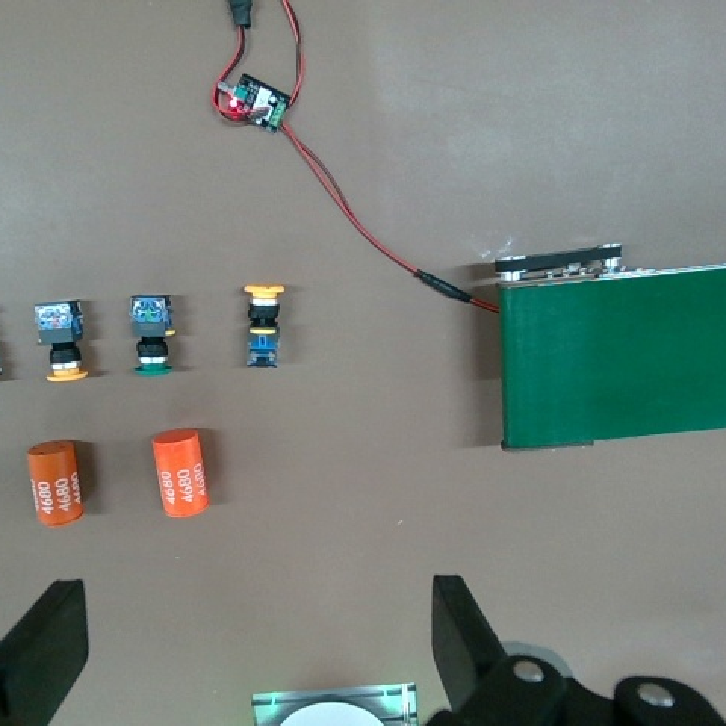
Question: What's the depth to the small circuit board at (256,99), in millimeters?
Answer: around 533 millimeters

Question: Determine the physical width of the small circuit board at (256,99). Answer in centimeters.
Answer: around 3.3 centimeters

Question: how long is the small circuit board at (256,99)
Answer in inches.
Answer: around 2.0 inches

